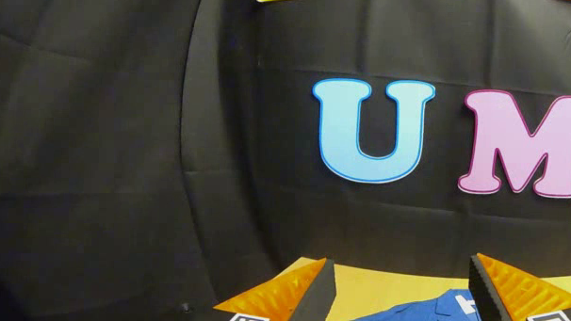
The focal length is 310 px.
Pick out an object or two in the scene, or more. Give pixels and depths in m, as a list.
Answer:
- wooden table (373,286): 0.765 m

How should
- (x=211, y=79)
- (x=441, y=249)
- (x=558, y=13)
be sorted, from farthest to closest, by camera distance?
(x=211, y=79) > (x=441, y=249) > (x=558, y=13)

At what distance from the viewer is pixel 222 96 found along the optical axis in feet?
3.228

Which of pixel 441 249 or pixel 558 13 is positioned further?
pixel 441 249

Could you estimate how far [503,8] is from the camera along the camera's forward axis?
0.528m

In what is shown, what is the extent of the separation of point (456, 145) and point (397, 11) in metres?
0.456

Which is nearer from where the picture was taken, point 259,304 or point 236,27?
point 259,304

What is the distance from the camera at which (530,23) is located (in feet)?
1.628

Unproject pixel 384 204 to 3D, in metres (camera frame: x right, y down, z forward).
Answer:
(0.273, 0.145, 0.807)

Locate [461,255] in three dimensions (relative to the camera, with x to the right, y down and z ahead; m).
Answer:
(0.482, 0.335, 0.731)

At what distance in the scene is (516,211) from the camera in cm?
61.7

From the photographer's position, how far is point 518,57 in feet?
1.764

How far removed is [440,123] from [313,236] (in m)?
0.570

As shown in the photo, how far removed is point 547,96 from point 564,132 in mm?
119

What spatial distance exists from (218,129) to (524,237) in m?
1.011

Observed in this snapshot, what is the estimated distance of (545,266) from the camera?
0.588 m

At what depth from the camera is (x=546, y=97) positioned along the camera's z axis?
51.9cm

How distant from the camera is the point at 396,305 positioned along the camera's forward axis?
2.135ft
